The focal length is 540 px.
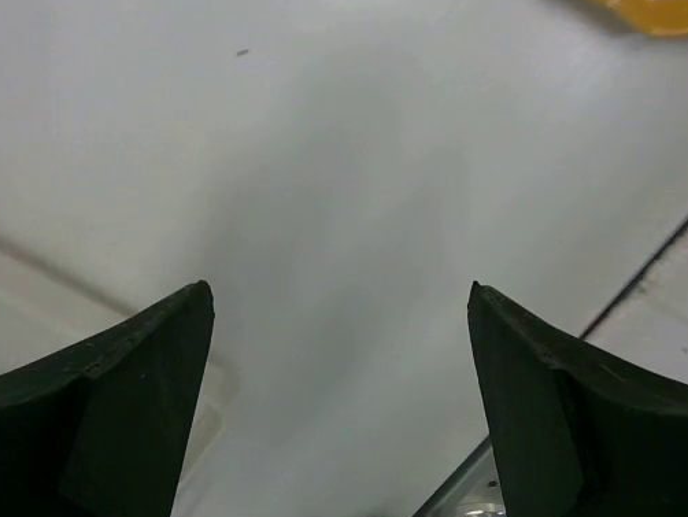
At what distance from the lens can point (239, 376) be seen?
1.137 feet

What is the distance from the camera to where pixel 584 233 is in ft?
0.995

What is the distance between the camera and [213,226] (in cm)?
30.4

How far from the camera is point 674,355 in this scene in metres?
0.330

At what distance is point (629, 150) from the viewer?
28.2 centimetres

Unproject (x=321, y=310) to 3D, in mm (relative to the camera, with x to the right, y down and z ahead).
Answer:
(-13, 31, 326)

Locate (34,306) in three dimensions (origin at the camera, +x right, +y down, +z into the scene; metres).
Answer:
(-0.172, 0.027, 0.306)

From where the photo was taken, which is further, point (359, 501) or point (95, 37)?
point (359, 501)

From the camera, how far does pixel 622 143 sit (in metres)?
0.281

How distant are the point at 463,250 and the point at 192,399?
8.10 inches

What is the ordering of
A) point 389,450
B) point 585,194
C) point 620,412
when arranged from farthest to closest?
point 389,450, point 585,194, point 620,412

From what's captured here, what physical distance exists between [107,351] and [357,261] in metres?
0.219

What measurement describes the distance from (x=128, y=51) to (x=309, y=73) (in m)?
0.090

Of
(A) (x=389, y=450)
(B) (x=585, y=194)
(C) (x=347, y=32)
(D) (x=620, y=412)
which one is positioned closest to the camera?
(D) (x=620, y=412)

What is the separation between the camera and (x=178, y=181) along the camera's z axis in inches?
11.55

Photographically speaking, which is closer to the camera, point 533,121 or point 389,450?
point 533,121

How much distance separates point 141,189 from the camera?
295 mm

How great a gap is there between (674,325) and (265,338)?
0.824 feet

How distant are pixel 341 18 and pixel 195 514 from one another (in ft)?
1.142

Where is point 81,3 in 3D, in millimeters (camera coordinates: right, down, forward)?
(-127, -123, 256)

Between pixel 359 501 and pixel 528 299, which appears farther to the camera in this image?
pixel 359 501

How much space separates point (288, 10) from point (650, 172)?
0.695 feet

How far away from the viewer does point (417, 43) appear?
0.261m
